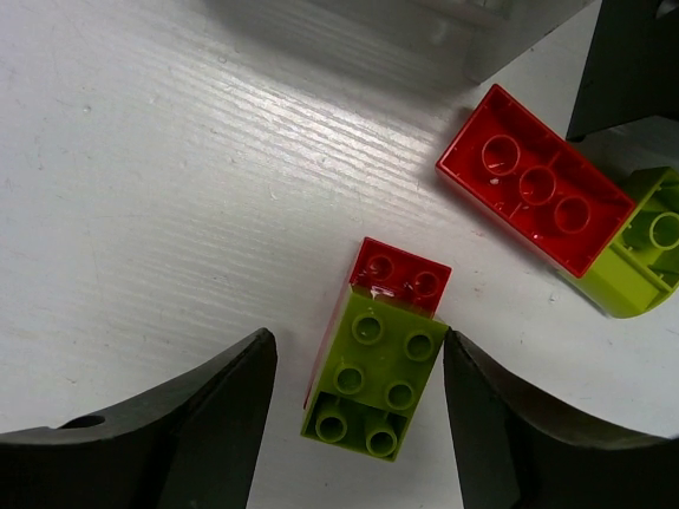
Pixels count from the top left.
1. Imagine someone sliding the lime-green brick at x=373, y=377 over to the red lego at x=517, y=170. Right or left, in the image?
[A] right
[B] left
A
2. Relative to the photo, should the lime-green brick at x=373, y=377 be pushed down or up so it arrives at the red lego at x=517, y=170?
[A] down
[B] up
B
